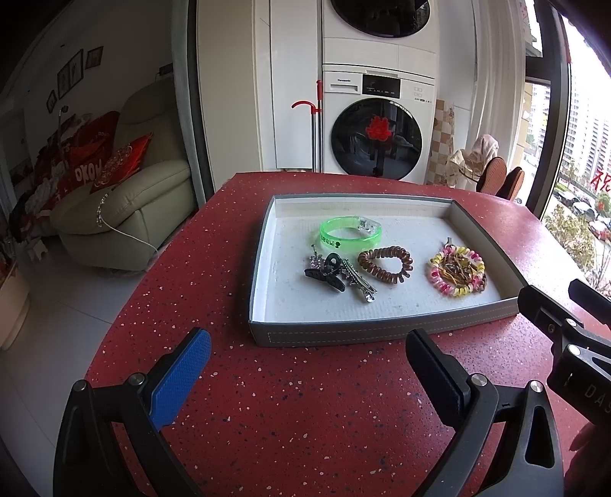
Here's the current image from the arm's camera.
Operator: depth check: the red speckled bench at pixel (305,401) vs pixel (408,293), which is farther
Robot: Farther: pixel (408,293)
Operator: depth check: pixel (352,244) vs pixel (349,310), which is farther
Robot: Farther: pixel (352,244)
Operator: depth check: pixel (213,412) vs pixel (400,286), which is farther
Robot: Farther: pixel (400,286)
Operator: depth check: pixel (274,423) vs pixel (282,355), which is farther
Robot: Farther: pixel (282,355)
Operator: How far is the red speckled bench at pixel (305,401) from pixel (282,355)?
Robot: roughly 1.7 inches
